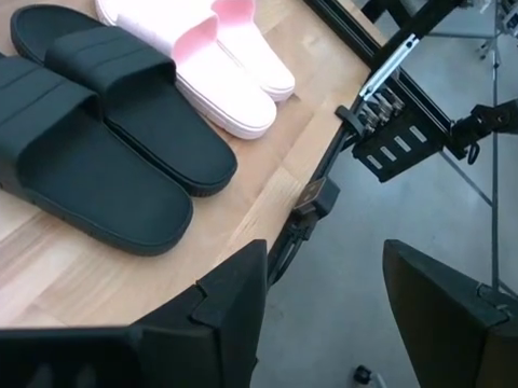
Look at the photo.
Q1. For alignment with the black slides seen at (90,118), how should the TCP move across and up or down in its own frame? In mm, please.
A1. Left by 189 mm / up by 18 mm.

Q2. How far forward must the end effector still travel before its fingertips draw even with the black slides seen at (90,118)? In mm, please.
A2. About 206 mm.

